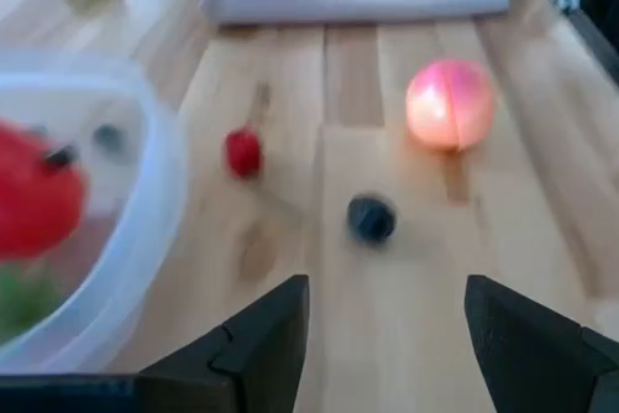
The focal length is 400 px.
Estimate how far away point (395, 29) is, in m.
0.334
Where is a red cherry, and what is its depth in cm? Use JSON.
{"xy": [241, 142], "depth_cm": 21.0}
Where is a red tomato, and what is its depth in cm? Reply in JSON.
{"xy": [22, 197], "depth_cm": 15.2}
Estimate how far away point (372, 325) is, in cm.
16.7
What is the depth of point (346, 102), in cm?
26.6
